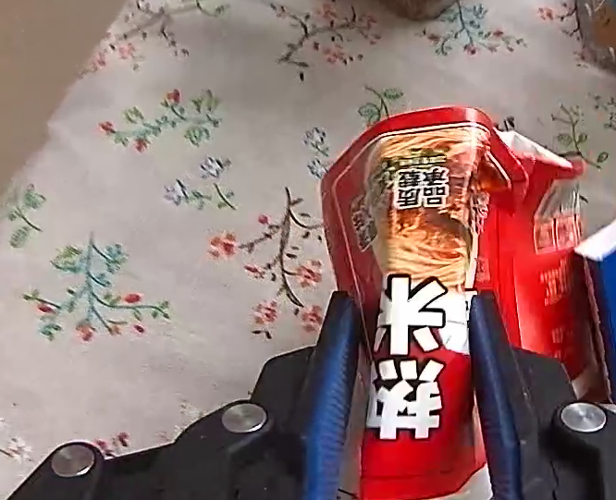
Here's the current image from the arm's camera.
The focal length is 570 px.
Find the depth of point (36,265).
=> 212 mm.
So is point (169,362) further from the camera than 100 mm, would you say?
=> Yes.
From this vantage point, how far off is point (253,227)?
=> 229 mm.
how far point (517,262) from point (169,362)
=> 130 mm.
